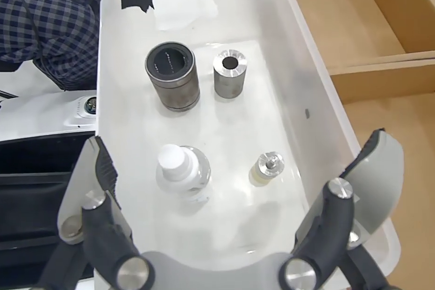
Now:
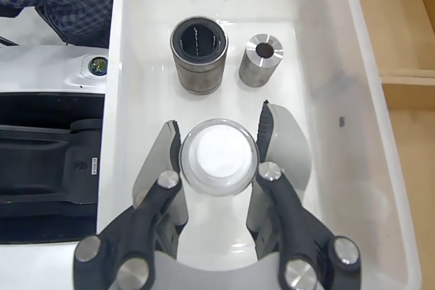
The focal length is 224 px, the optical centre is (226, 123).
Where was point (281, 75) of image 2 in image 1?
[254, 85]
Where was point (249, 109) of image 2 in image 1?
[227, 118]
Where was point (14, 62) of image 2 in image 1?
[16, 112]
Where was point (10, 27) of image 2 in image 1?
[12, 83]
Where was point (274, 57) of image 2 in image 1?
[239, 67]
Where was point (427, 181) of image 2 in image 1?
[409, 162]
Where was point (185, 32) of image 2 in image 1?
[157, 56]
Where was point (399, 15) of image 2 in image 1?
[355, 17]
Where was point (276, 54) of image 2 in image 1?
[240, 64]
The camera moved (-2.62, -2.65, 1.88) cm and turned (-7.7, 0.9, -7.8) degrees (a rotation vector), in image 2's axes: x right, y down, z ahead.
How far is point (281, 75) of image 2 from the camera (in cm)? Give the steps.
Same point in image 1: (254, 85)
Lens distortion: small
Without the rotation = (254, 85) rotated by (7.7, -0.9, 7.8) degrees = (258, 57)
Shift in x = 258 - 281 = -23 px
Pixels from centre = 258 - 226 = 32 px
Depth = (focal length * move right - pixels from centre * move ahead) / shift = (224 * (-2.62) - 32 * 1.88) / (-23) = (-586.88 - 60.16) / (-23) = -647.04 / (-23) = 28.1 cm
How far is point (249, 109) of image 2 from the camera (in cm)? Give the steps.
Same point in image 1: (227, 118)
Lens distortion: small
Without the rotation = (227, 118) rotated by (7.7, -0.9, 7.8) degrees = (226, 88)
Shift in x = 226 - 249 = -23 px
Pixels from centre = 226 - 226 = 0 px
Depth = (focal length * move right - pixels from centre * move ahead) / shift = (224 * (-2.62) - 0 * 1.88) / (-23) = (-586.88 - 0) / (-23) = -586.88 / (-23) = 25.5 cm
